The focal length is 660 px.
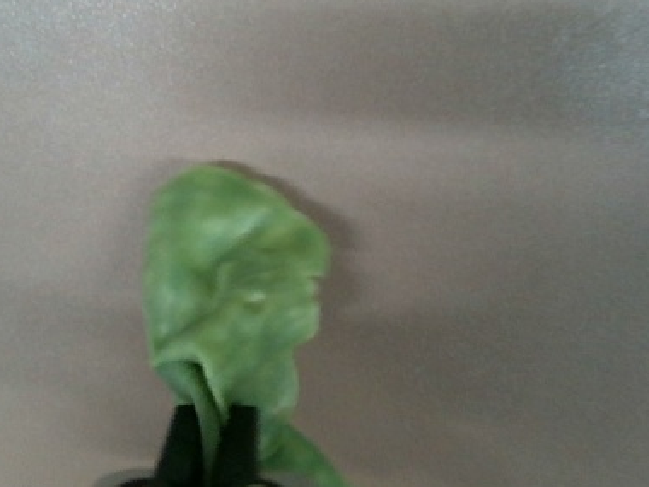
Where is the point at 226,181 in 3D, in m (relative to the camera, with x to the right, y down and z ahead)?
(-0.026, -0.016, 0.172)

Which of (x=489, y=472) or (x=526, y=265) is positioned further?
(x=489, y=472)

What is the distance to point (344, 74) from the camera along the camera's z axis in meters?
0.18

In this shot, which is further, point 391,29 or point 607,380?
point 607,380

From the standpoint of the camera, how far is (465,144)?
7.45 inches

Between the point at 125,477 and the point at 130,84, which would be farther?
the point at 130,84

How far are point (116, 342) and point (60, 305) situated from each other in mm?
21

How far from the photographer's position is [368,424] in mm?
214

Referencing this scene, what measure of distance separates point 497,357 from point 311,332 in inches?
2.60

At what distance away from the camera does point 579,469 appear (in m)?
0.22

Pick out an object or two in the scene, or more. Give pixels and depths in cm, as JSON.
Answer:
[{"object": "lettuce", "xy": [229, 284], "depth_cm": 16.8}]

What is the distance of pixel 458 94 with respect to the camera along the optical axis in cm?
18.5

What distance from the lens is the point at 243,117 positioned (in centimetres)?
18.3

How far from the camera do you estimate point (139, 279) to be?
0.20 m

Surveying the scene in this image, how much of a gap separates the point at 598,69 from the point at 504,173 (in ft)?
0.12

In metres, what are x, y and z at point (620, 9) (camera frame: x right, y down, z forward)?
(0.078, -0.062, 0.181)

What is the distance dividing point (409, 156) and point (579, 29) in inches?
2.19

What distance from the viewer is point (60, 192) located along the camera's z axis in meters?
0.19
